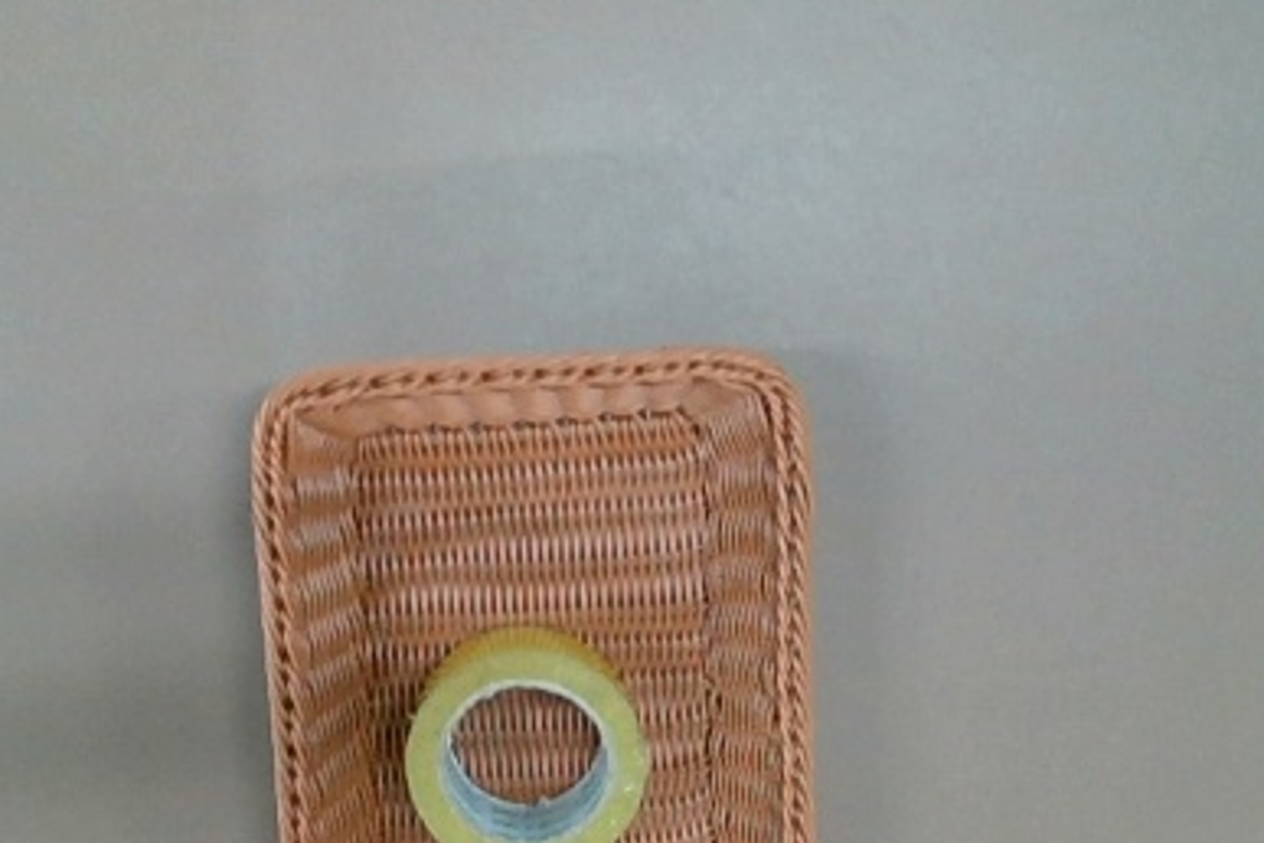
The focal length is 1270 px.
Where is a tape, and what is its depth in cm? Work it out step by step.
Pixel: (550, 834)
Edge pixels: (406, 753), (648, 753)
Size in the image = 648 - 406 = 242 px
Real size ≈ 11.1 cm
Depth = focal length × real size / size in the image = 1270 × 11.1 / 242 = 58.3 cm
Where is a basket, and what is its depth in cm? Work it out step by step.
Pixel: (609, 498)
Edge pixels: (276, 732), (807, 707)
Size in the image = √((807 - 276)² + (732 - 707)²) = 532 px
Real size ≈ 24.2 cm
Depth = focal length × real size / size in the image = 1270 × 24.2 / 532 = 57.8 cm
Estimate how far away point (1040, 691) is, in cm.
64.1
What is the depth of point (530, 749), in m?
0.628
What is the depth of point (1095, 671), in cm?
64.1
